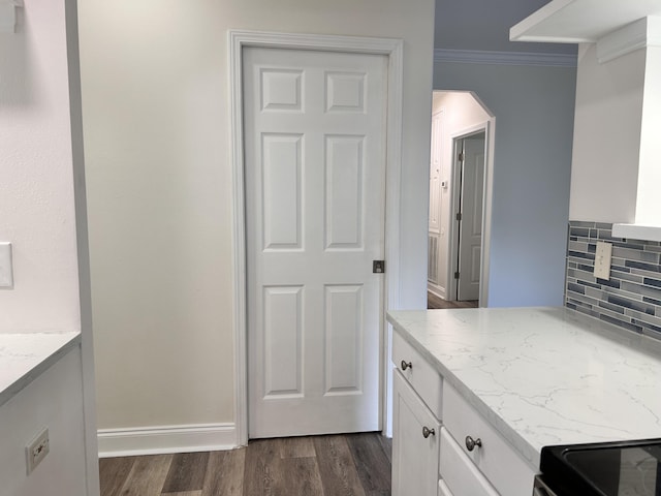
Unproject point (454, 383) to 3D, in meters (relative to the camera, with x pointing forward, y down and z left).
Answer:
(1.04, 0.31, -0.29)

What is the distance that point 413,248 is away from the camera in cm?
241

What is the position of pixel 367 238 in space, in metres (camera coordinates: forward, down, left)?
(2.41, -0.05, -0.20)

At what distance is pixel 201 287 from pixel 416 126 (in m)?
1.38

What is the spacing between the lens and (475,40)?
373 centimetres

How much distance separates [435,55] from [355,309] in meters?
2.68

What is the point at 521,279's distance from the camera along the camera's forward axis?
4379 millimetres

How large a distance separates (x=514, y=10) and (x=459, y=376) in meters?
3.10

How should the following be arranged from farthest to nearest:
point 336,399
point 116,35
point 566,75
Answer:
point 566,75 > point 336,399 > point 116,35

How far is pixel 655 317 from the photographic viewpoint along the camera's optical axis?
1.23 m

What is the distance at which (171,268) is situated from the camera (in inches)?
88.6

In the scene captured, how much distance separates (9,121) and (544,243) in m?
4.29

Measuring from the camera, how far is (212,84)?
2.18 metres

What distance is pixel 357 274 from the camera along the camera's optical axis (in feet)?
7.95

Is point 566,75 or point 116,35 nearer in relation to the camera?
point 116,35

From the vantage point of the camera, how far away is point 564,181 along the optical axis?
4.23m

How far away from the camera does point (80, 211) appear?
1.24 m

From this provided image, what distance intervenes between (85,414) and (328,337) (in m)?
1.35

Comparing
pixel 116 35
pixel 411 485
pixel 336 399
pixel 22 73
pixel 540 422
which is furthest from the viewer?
pixel 336 399

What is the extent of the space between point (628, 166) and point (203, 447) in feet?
7.37

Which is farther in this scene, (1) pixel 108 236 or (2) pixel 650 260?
(1) pixel 108 236

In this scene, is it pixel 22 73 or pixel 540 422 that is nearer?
pixel 540 422

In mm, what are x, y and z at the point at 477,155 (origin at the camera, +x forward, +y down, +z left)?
(5637, -1157, -1841)
